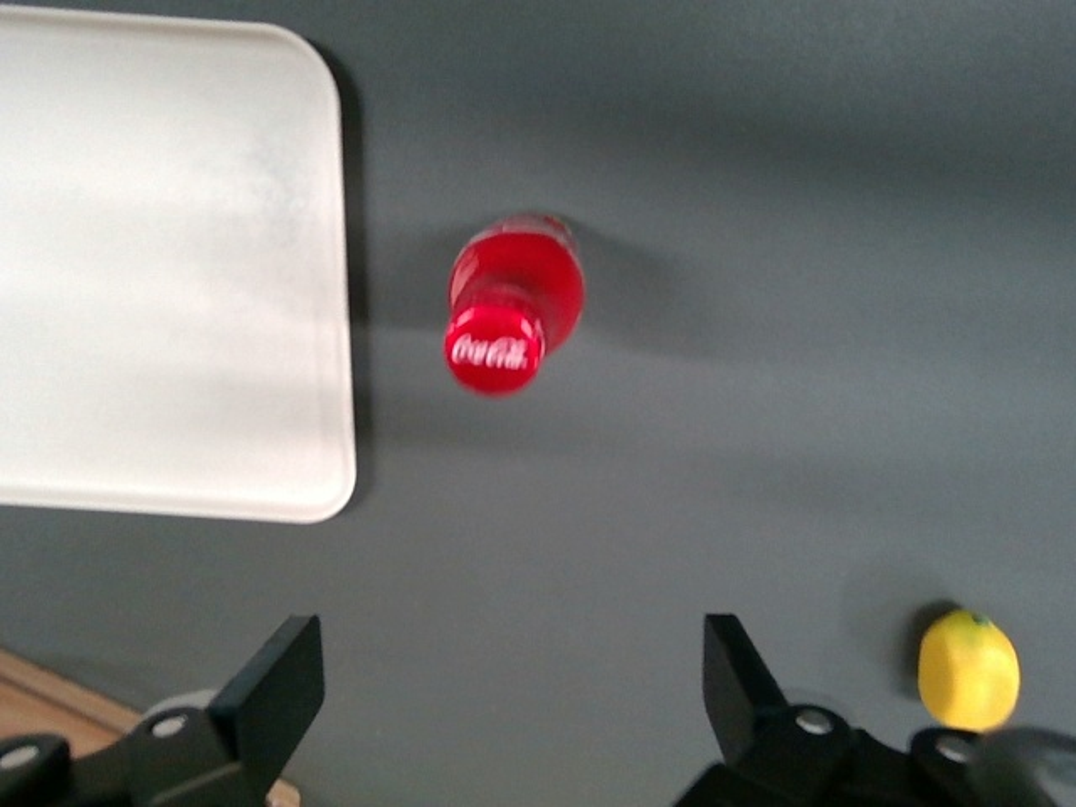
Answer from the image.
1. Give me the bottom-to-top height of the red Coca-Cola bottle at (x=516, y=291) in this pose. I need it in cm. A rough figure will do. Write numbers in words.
Eighteen centimetres.
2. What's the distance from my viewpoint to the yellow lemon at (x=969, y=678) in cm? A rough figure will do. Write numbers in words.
Thirty-eight centimetres.
